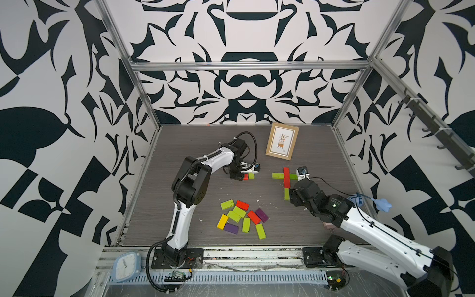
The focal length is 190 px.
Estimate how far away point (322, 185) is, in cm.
69.7
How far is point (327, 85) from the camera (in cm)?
105.7
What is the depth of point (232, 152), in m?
0.73
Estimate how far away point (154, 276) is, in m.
0.72
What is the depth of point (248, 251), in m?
0.78
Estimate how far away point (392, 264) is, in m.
0.51
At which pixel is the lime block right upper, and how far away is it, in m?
(275, 175), 0.985 m
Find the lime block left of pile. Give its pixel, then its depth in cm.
(228, 204), 89.1 cm
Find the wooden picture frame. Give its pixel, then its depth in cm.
(282, 140), 103.5 cm
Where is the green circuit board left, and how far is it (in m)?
(178, 276), 0.707 m
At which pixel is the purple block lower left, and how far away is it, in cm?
(230, 228), 83.0 cm
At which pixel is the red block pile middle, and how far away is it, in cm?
(242, 205), 88.6 cm
